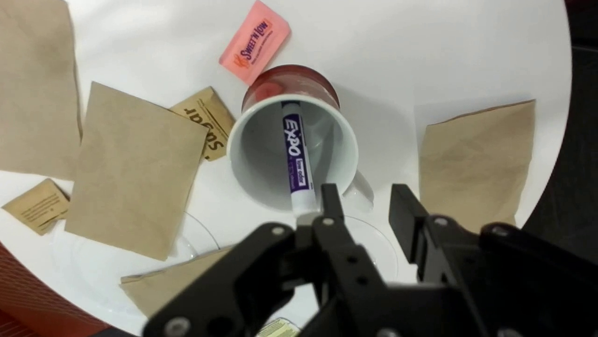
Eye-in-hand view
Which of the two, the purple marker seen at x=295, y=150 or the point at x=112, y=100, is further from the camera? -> The point at x=112, y=100
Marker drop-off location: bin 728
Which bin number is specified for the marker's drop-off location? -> The specified bin number is 728.
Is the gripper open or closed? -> The gripper is open.
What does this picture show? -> The picture shows a black gripper over a white surface with a marker in a cup, surrounded by brown paper pieces and small packets.
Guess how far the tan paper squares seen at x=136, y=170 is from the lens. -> 13.2 in
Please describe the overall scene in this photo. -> A black robotic gripper is positioned above a white, rounded surface that holds a cup with a marker in it. Brown paper pieces and several sweetener or sugar packets are scattered around the cup. Darker areas, including a reddish one at the lower left, are visible beyond the edge of the surface.
